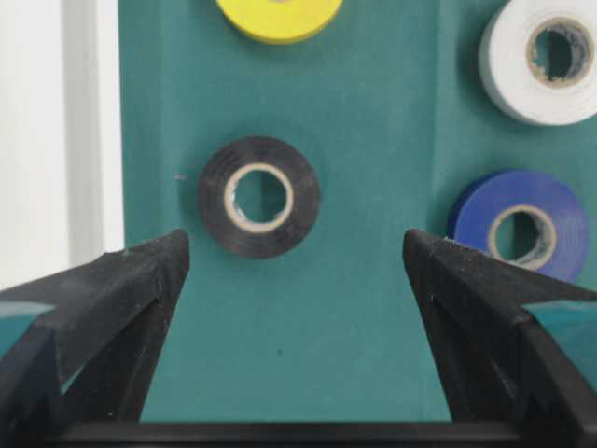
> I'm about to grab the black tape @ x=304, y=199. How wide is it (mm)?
Close to 66 mm.
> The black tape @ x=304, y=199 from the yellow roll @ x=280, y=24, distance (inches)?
Around 3.7 in, point to point.
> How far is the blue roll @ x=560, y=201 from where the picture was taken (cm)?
About 32.4 cm from the camera.
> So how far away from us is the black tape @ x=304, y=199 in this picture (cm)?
The black tape @ x=304, y=199 sits about 32.2 cm away.
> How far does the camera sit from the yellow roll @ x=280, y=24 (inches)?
Maybe 12.3 in.
